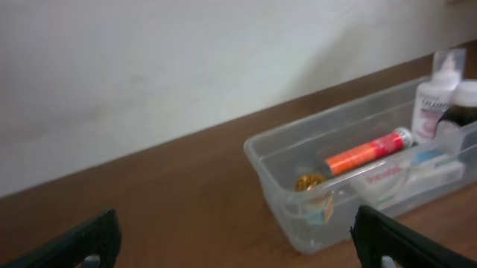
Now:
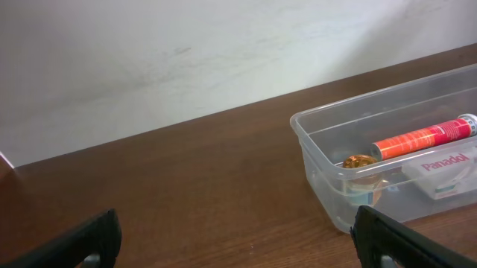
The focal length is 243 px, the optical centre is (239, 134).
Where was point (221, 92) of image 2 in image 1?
[182, 117]
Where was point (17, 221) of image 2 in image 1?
out of view
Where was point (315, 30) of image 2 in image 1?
[268, 54]
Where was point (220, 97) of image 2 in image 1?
[181, 121]
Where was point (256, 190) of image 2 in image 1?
[217, 216]
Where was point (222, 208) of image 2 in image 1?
[184, 239]
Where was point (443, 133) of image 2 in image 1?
[381, 147]
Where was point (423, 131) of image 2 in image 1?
[365, 146]
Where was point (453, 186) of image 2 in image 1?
[392, 196]
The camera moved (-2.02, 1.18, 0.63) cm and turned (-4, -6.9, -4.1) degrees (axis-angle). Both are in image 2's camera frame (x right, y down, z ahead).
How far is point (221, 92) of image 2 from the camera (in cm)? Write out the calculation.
In image 1: (182, 117)
Lens distortion: small
Corrected for the turn = (182, 117) rotated by (4, 6.9, 4.1) degrees = (214, 97)
Disparity in x = 214 − 221 = -7 px, too small to triangulate
Depth ≈ 60.4 cm
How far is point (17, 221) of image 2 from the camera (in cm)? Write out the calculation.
In image 1: out of view, so can't triangulate
Depth ≈ 41.9 cm
